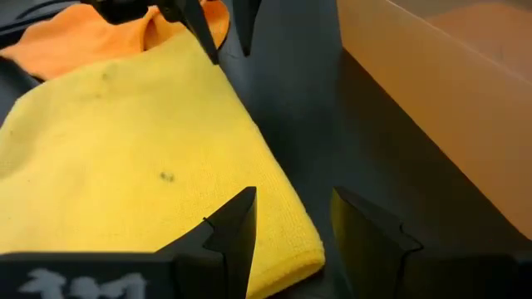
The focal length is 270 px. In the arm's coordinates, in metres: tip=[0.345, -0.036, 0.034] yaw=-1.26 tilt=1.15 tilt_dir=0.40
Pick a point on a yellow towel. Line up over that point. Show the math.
Yellow towel: pixel (134, 148)
Going straight down, the gripper lands at: (302, 235)
Error right in the image ≈ -0.125 m
Error up in the image ≈ 0.085 m
Image right, in the arm's axes = (cos(yaw), sin(yaw)) = (cos(-1.26), sin(-1.26)) = (0.306, -0.952)
Image up, in the arm's axes = (-sin(yaw), cos(yaw)) = (0.952, 0.306)
Move = error right × image right + error up × image up = -0.125 × (0.306, -0.952) + 0.085 × (0.952, 0.306) = (0.043, 0.145) m
Target = tip + move = (0.345, -0.036) + (0.043, 0.145) = (0.388, 0.109) m
Length of the move = √(0.043² + 0.145²) = 0.151 m
Lined up to begin with (within 0.02 m)? 0.151 ≥ 0.02, so no
